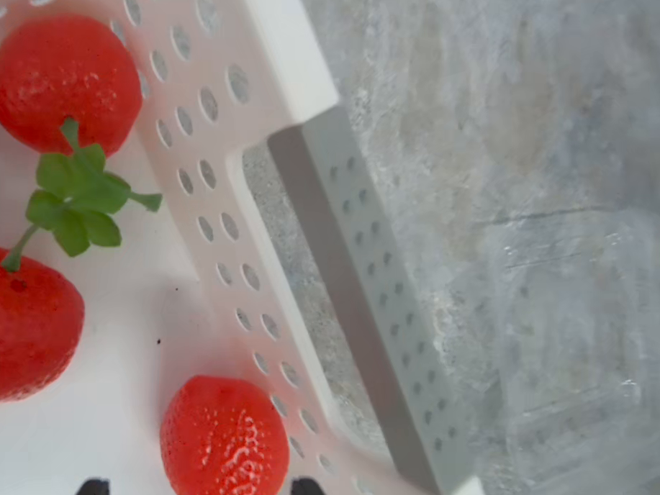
[request] Seen from the camera, which is farther off, the spot at pixel <494, 260> or the spot at pixel <40, 110>?
[reply] the spot at pixel <494, 260>
[request] Ranking the spot at pixel <9, 362> and the spot at pixel <182, 414> by distance from the camera, which comes out farther?
[reply] the spot at pixel <182, 414>
[request] Checking: how far is the spot at pixel <381, 250> from my camera right now in inches?
[reply] approximately 4.0 inches
[request] distance from camera to the spot at pixel <550, 206> in inches?
[reply] approximately 10.5 inches
